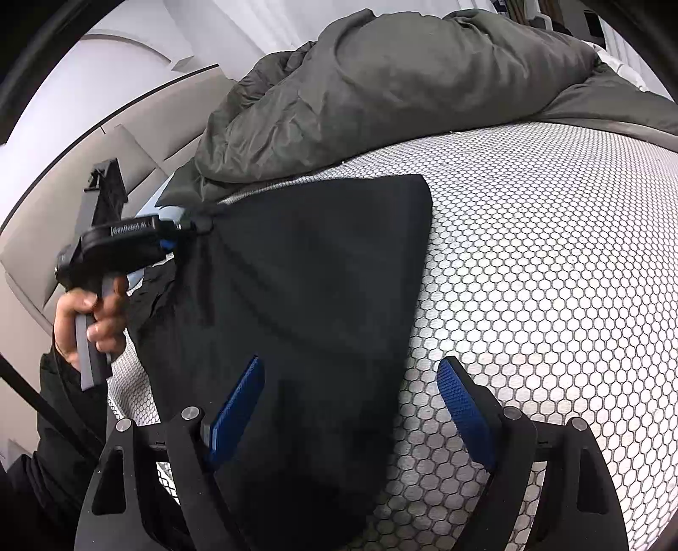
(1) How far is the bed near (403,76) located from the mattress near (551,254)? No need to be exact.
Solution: 14 inches
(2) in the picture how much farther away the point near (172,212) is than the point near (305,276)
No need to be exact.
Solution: 20 inches
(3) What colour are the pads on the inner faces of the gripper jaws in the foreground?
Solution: Dark blue
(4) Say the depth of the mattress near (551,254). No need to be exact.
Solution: 6 inches
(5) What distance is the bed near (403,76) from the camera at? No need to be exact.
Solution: 12 inches
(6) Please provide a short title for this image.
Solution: Handling Fabric on a Bed with Grippers
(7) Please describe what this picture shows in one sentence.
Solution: A black piece of fabric lies on a bed with a honeycomb-patterned white surface and a bunched grey cover, while a hand at the left holds a gripper device beside the fabric.
